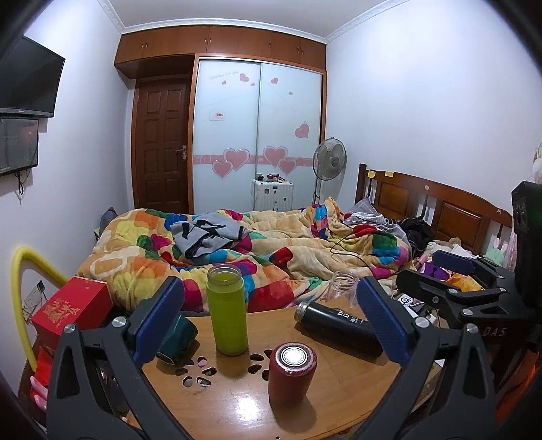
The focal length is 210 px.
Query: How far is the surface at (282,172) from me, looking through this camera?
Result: 2.376 m
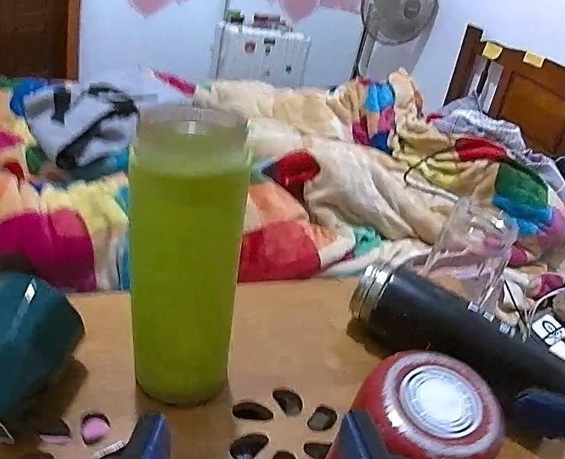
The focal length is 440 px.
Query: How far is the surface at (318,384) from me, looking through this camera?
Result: 0.307 m
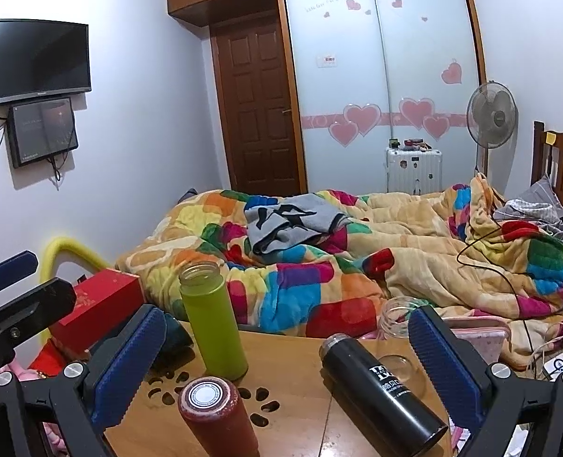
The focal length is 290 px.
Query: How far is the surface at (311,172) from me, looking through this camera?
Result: 2.324 m
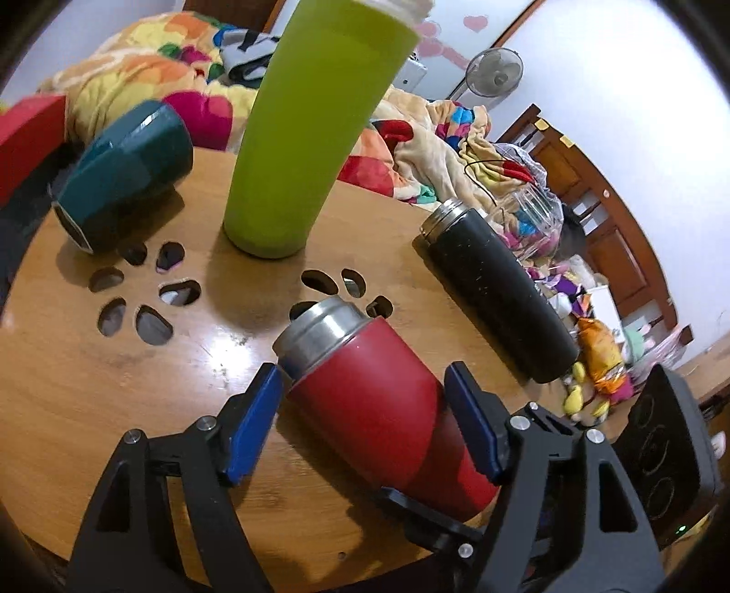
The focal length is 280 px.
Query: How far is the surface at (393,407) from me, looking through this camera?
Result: 0.107 m
